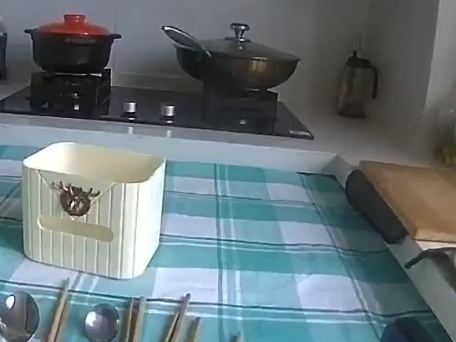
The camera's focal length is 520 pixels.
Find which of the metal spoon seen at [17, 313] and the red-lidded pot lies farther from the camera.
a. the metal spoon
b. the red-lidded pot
b. the red-lidded pot
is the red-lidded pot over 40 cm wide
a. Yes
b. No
b. No
